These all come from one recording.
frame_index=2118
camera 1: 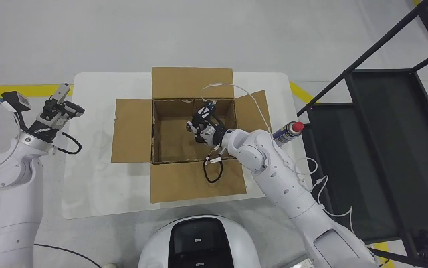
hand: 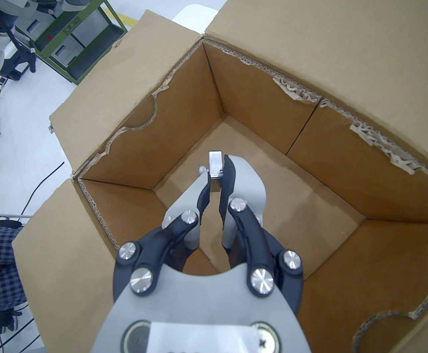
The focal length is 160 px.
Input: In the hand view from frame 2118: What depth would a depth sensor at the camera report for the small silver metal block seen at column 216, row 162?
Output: About 12.1 cm.
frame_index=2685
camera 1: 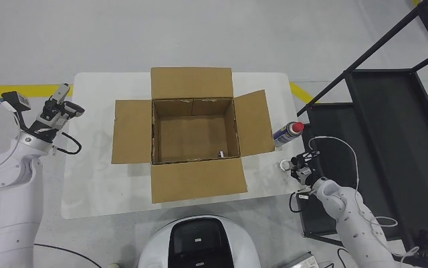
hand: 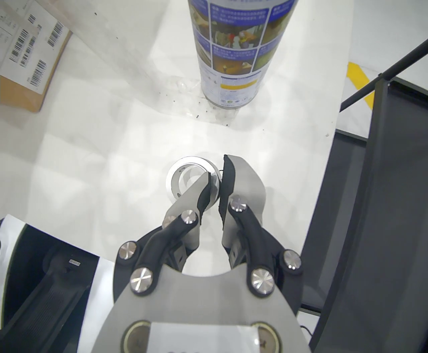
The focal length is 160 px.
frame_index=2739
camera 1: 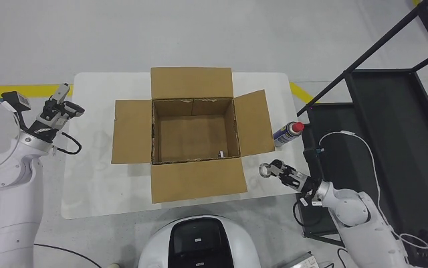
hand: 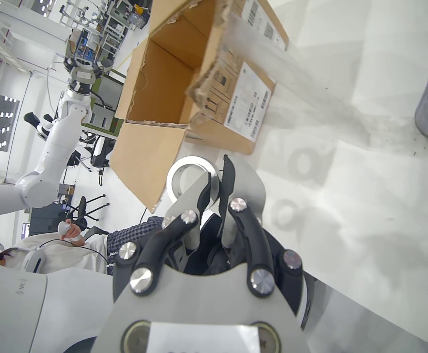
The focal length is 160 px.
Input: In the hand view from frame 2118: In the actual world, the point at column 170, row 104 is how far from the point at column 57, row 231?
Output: About 19.9 cm.
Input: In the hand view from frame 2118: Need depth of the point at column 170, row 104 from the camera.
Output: About 21.3 cm.
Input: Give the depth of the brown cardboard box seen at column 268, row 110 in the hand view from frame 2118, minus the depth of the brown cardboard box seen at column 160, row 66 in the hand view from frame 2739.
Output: -23.5 cm.
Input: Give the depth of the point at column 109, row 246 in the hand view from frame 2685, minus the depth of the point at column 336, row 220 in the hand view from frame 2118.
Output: -4.7 cm.
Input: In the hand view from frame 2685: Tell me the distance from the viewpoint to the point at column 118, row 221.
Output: About 18.3 cm.
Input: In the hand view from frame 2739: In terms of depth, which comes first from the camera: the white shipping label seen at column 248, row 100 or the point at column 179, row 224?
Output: The point at column 179, row 224.
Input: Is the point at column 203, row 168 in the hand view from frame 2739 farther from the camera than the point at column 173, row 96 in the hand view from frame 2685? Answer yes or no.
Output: No.
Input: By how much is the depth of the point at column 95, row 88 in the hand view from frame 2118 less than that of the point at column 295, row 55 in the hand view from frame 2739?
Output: 6.7 cm.
